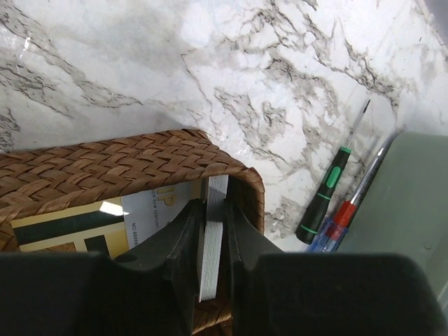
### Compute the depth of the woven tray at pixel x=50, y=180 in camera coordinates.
Around 0.125 m.

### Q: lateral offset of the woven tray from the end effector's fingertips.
0.074 m left.

